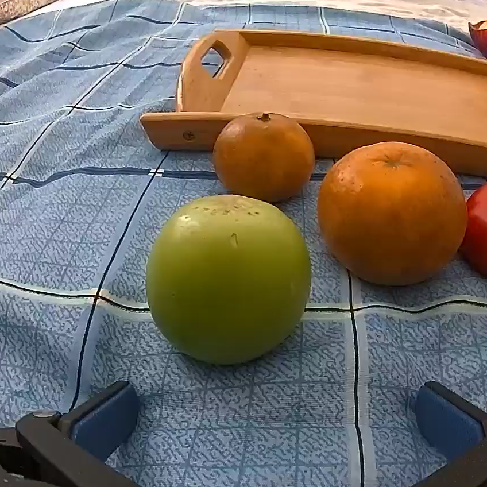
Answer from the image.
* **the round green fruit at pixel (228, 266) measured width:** 55 mm
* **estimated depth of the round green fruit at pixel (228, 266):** 128 mm
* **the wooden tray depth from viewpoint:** 338 mm
